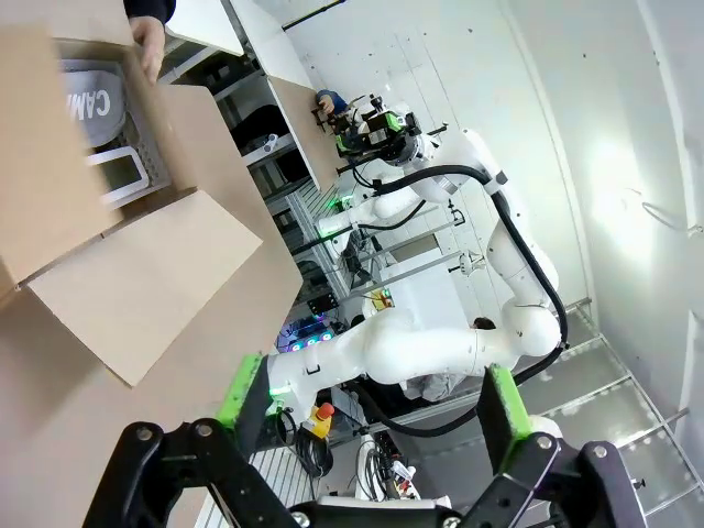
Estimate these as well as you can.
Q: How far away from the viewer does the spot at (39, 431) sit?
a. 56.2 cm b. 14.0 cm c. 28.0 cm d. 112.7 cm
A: c. 28.0 cm
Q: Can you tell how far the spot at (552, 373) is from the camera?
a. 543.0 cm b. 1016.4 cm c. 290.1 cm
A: c. 290.1 cm
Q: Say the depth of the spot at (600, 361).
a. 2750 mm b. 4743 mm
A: a. 2750 mm
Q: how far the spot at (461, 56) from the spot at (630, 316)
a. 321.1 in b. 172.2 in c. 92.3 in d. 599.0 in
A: c. 92.3 in
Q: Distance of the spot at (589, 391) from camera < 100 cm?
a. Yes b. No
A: b. No
